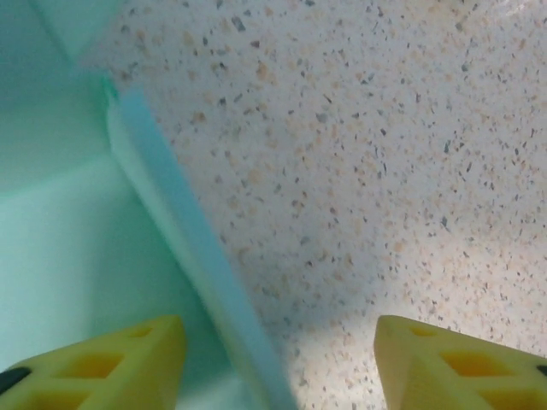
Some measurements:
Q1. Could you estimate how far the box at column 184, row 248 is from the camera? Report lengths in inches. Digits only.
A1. 3.7

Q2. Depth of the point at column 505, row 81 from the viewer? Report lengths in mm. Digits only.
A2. 156

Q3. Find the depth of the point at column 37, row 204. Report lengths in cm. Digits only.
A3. 8.1

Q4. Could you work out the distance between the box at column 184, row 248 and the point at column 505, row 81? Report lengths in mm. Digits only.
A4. 164

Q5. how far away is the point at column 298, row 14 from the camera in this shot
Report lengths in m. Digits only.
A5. 0.112

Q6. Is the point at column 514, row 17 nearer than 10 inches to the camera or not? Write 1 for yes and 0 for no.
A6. 1

